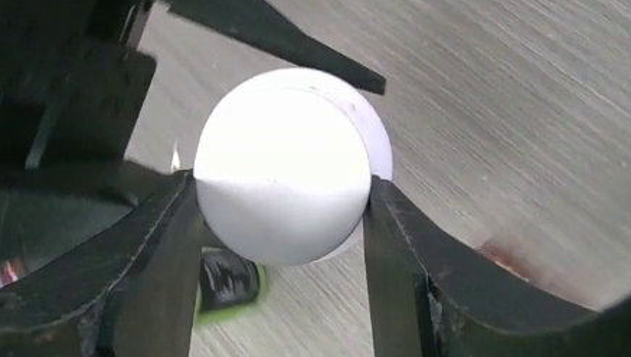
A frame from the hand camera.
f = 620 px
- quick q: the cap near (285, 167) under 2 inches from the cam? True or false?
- false
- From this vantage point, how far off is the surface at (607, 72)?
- The surface at (607, 72) sits about 14.4 inches away.
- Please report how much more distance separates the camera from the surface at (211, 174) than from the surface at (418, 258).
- Close to 1.6 inches.
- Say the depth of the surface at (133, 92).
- The camera is 8.4 inches from the surface at (133, 92).
